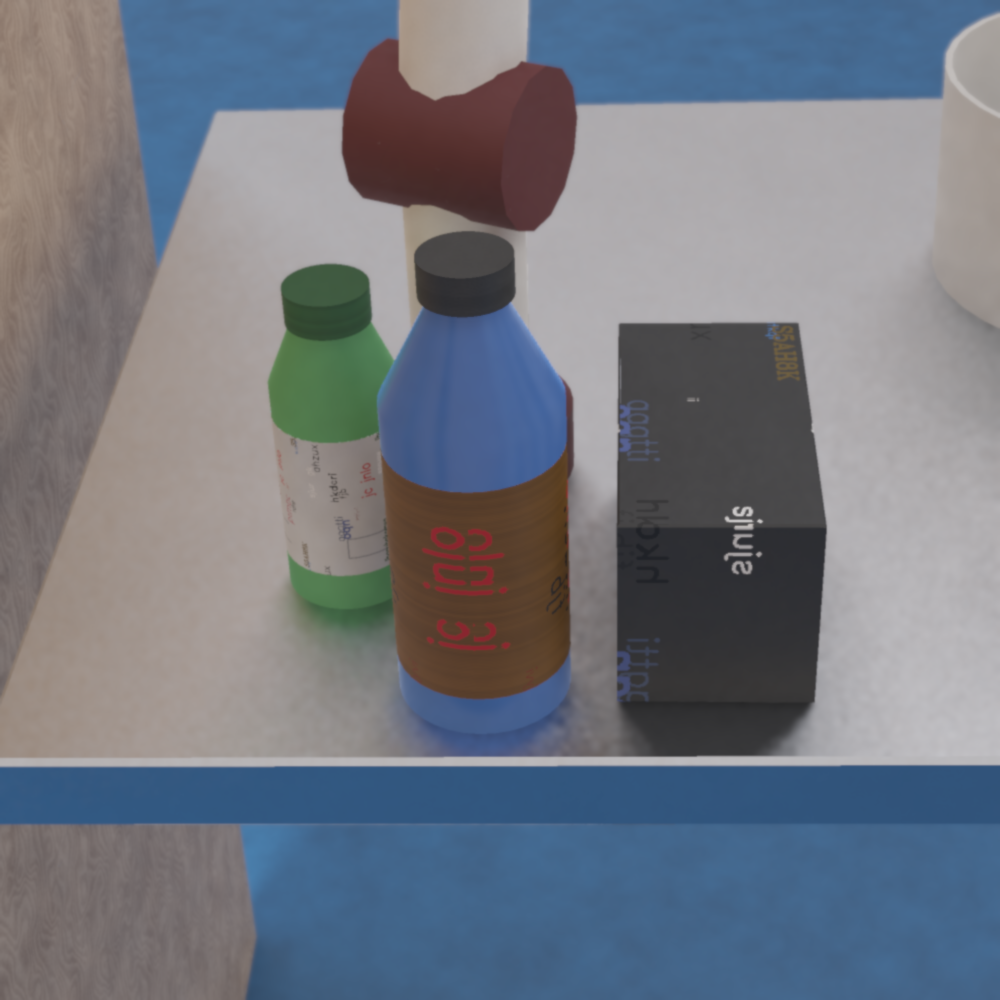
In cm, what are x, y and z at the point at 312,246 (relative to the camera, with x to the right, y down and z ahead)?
(-8.9, -12.0, 95.9)

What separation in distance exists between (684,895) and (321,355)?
0.910 m

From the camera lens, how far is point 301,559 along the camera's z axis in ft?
2.367

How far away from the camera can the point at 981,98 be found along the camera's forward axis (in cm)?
93.2

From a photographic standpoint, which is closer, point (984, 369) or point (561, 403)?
point (561, 403)

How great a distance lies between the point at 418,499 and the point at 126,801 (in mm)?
151

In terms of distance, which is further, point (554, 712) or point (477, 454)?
point (554, 712)

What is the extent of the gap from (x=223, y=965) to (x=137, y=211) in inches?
20.67

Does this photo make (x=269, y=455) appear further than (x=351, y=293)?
Yes

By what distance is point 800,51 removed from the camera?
2800mm

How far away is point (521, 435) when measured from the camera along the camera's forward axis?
1.992ft

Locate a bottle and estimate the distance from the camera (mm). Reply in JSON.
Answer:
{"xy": [331, 438], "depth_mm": 685}

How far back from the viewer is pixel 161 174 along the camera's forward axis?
8.351 ft

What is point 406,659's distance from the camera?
669mm

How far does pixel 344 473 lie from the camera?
0.693 metres

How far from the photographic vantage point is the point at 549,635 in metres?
0.657

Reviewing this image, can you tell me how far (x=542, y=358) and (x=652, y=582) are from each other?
84 millimetres

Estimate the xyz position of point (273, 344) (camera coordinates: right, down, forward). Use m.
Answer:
(-0.099, -0.068, 0.884)
